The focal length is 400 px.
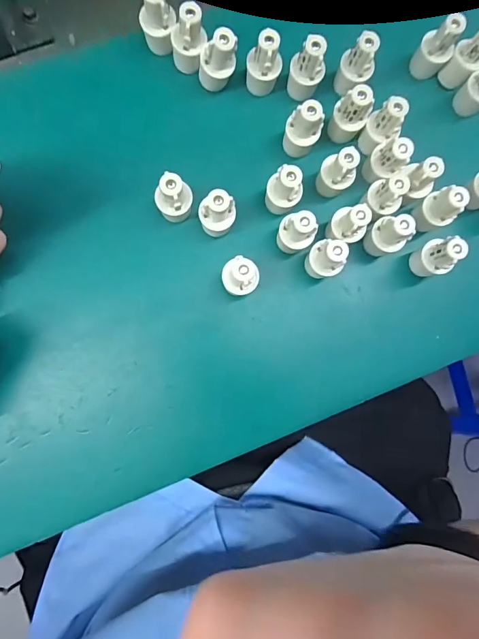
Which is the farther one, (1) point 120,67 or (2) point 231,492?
(2) point 231,492

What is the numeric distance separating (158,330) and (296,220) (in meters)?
0.118

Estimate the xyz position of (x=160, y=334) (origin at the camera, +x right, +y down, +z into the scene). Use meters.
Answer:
(-0.055, 0.010, 0.274)

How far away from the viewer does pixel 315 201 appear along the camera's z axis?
0.290 metres

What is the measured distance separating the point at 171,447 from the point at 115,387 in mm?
55

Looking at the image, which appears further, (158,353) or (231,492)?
(231,492)

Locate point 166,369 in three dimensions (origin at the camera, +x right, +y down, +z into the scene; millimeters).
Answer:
(-51, 35, 273)

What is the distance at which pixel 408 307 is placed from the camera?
0.291m

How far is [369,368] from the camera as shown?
28.1cm

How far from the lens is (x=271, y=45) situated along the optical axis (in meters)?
0.250

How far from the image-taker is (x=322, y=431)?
49.8 cm

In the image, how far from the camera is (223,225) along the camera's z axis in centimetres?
26.0

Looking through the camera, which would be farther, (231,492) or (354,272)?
(231,492)

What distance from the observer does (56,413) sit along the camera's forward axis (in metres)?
0.261

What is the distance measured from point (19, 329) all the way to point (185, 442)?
5.30 inches

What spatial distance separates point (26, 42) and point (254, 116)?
0.537 feet

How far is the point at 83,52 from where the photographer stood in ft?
0.920

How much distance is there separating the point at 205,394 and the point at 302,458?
0.487 feet

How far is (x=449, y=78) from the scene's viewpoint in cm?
29.6

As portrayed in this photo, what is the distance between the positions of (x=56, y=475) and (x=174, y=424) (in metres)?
0.083

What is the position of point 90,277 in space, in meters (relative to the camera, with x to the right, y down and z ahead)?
(-0.102, -0.029, 0.271)
